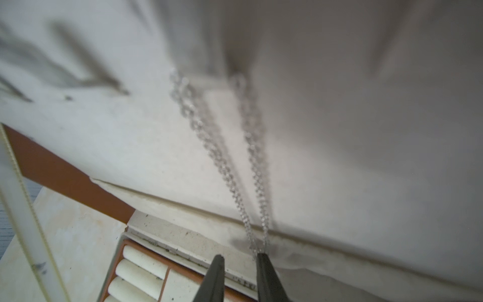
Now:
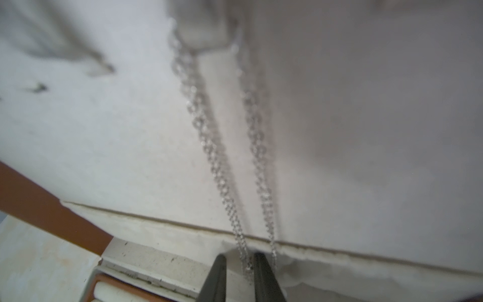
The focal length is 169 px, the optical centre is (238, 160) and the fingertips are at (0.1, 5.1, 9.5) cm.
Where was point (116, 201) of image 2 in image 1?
[137, 184]
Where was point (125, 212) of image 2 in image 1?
[145, 193]
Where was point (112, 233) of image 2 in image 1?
[135, 207]
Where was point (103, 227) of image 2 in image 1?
[127, 202]
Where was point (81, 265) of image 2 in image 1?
[112, 225]
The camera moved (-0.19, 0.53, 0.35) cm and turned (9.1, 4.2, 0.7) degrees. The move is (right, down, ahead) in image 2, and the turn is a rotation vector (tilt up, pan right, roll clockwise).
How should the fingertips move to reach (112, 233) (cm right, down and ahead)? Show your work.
Same point in image 1: (135, 207)
Lens distortion: small
With the camera's turn undone = (135, 207) rotated by (-9.1, -4.2, -0.7) degrees = (111, 242)
Disparity in y = 242 - 233 = 9 px, too small to triangulate
Depth ≈ 14.3 cm
Right of the camera ≈ -10.7 cm
Down from the camera ≈ 5.8 cm
Offset = (right, down, depth) - fingertips = (-10.7, 5.8, 14.3) - (0.1, 5.1, 9.5) = (-10.8, 0.7, 4.8) cm
Would closing now pinch that exact spot? no
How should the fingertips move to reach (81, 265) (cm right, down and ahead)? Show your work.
Same point in image 1: (112, 225)
Lens distortion: small
With the camera's turn undone = (112, 225) rotated by (-9.1, -4.2, -0.7) degrees = (81, 266)
Disparity in y = 266 - 265 = 1 px, too small to triangulate
Depth ≈ 22.6 cm
Right of the camera ≈ -21.2 cm
Down from the camera ≈ 13.0 cm
Offset = (right, down, depth) - fingertips = (-21.2, 13.0, 22.6) - (0.1, 5.1, 9.5) = (-21.3, 7.9, 13.1) cm
Would closing now pinch that exact spot? no
